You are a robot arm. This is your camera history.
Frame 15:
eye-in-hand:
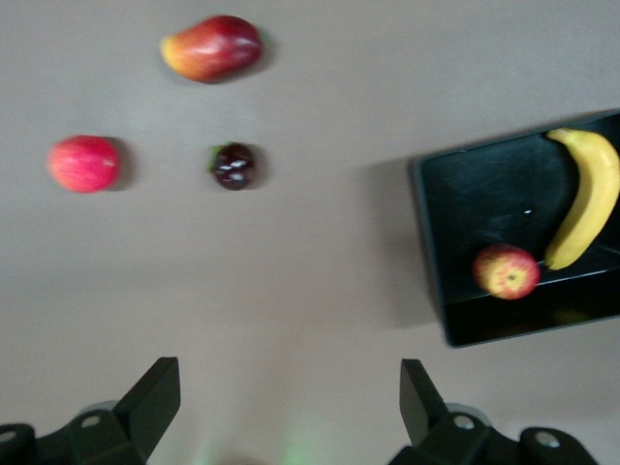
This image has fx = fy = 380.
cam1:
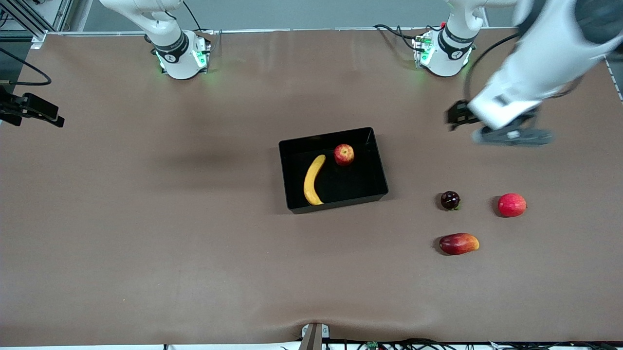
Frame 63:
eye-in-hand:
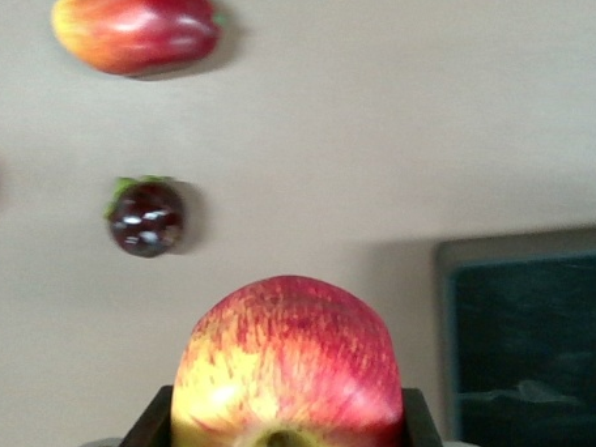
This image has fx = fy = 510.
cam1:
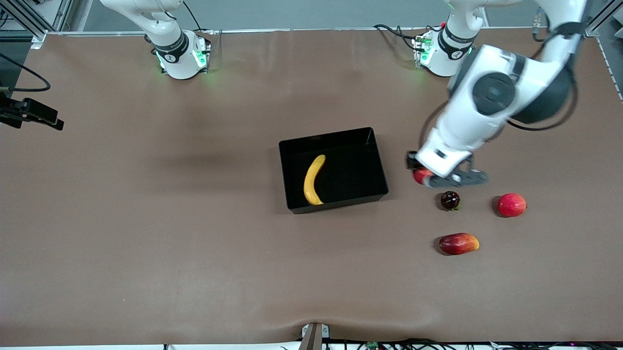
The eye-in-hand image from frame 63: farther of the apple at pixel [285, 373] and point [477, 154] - Point [477, 154]
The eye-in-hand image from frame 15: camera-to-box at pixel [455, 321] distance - 51.7 centimetres
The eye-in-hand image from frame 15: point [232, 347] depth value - 59.8 centimetres
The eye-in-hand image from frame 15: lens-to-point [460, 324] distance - 51.0 centimetres
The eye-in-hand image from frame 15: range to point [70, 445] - 9.7 centimetres
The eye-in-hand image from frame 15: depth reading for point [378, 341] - 58.4 centimetres
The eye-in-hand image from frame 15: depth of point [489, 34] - 46.4 centimetres
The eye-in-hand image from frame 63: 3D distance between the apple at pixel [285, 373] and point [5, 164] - 40.2 centimetres
